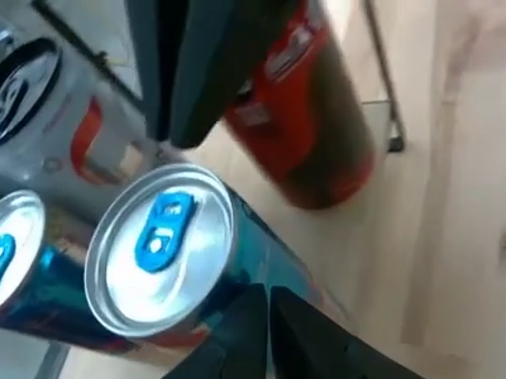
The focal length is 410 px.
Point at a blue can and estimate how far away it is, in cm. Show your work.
Position in the image: (185, 245)
Endpoints: (143, 340), (266, 225)
Size in the image = √((266 - 143)² + (340 - 225)²) = 168 px
True size ≈ 4.7 cm
Depth = focal length × true size / size in the image = 410 × 4.7 / 168 = 11.5 cm
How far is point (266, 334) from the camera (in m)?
0.078
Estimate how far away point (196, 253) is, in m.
0.106
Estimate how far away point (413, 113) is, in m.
0.297
